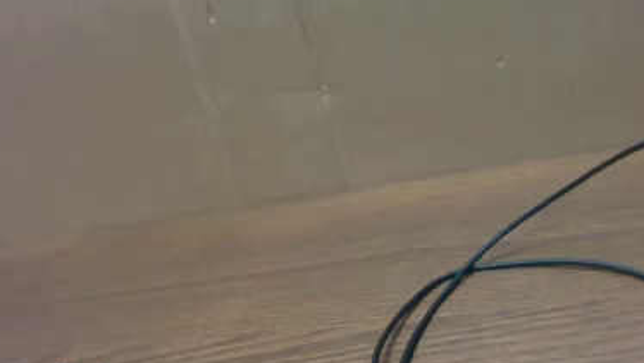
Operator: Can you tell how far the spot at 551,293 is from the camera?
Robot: 15.3 in
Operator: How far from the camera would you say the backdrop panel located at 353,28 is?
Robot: 23.3 in
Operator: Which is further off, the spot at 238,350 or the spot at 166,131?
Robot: the spot at 166,131
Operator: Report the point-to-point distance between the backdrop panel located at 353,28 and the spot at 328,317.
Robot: 12.2 in
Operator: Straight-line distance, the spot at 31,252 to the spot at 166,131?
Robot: 10.3 in
